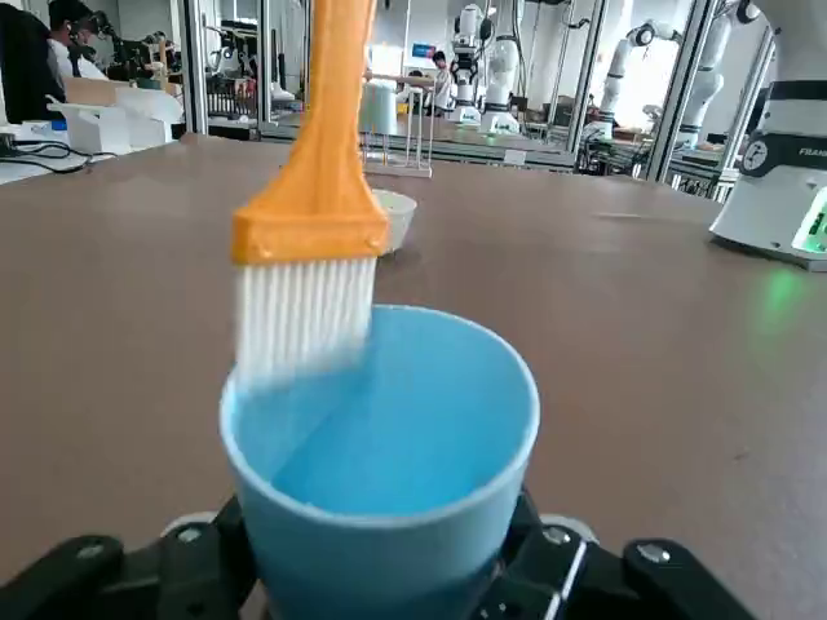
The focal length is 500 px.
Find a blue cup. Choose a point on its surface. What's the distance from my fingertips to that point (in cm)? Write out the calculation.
Where the fingertips would meet: pixel (389, 479), depth ≈ 15.6 cm
Blue cup: pixel (380, 468), depth ≈ 15.8 cm
Forward = object depth − fingertip depth = 15.8 − 15.6 = 0.2 cm
Right of the fingertips ≈ -0.3 cm
Down from the fingertips ≈ -0.3 cm
Straight-line distance = √(forward² + right² + down²) = √(0.2² + (-0.3)² + (-0.3)²) = 0.5 cm
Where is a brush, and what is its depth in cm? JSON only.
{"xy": [312, 235], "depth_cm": 11.0}
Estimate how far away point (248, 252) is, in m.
0.103
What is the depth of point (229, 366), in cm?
27.6
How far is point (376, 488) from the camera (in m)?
0.160
